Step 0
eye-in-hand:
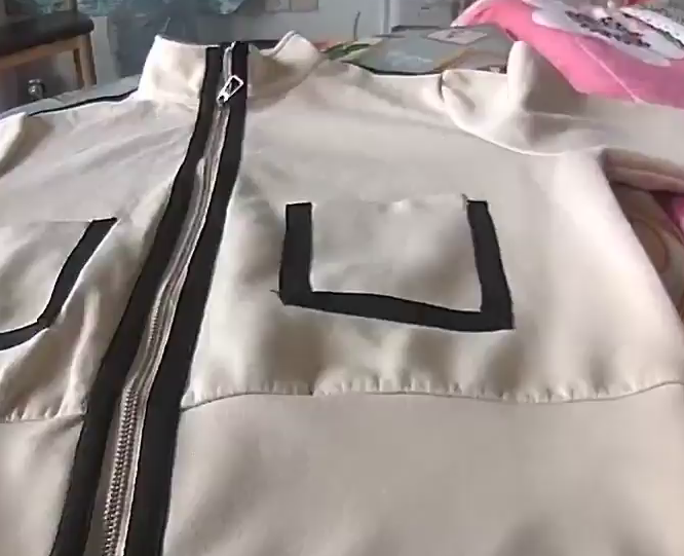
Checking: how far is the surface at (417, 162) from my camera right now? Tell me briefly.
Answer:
Close to 40.9 cm.
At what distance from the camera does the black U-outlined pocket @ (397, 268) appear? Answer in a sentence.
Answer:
The depth is 30.3 cm.
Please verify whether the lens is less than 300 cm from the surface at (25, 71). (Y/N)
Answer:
Y
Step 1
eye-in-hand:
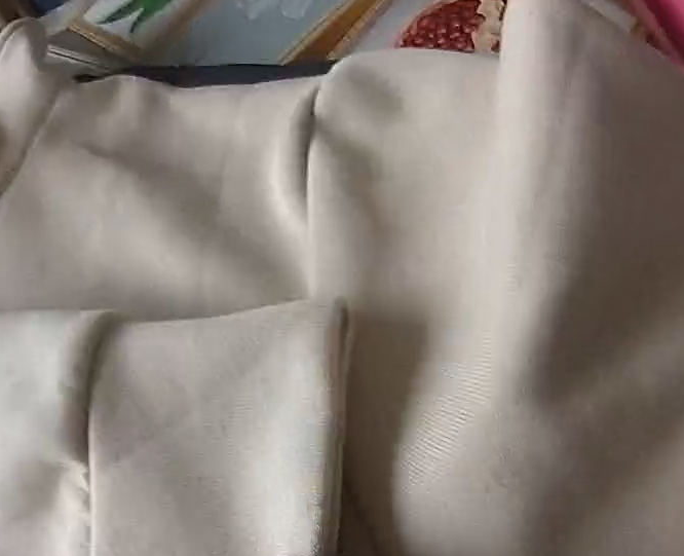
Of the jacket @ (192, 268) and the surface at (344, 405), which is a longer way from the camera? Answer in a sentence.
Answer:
That's the jacket @ (192, 268).
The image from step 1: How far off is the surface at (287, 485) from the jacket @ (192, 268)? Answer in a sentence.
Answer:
My estimate is 8.4 cm.
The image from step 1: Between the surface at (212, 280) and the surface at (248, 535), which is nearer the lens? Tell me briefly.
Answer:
Looks like the surface at (248, 535).
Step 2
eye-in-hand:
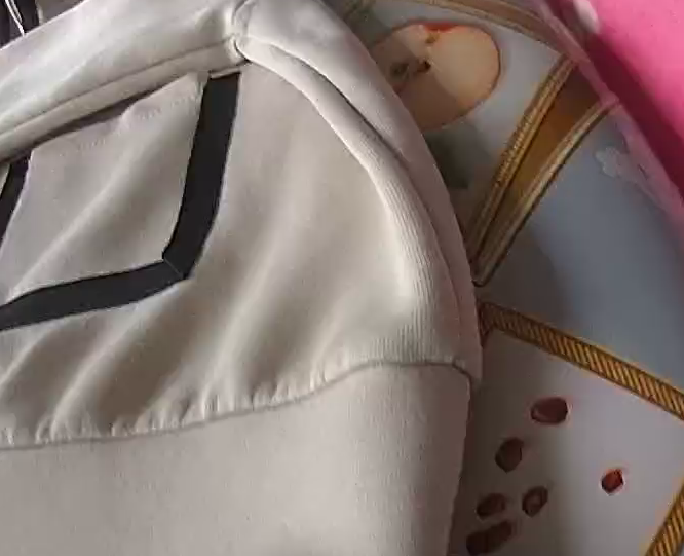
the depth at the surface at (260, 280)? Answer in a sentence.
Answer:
The depth is 17.9 cm.
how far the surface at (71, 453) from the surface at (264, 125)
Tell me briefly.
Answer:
13.4 cm
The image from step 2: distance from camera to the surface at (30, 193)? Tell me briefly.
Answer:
About 25.9 cm.
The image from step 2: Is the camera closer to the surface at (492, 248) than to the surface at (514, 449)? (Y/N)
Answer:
N
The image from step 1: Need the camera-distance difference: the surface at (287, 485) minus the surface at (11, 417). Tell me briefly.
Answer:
Something like -2.6 cm.
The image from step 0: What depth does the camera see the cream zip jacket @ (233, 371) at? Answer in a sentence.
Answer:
It's about 24.7 cm away.
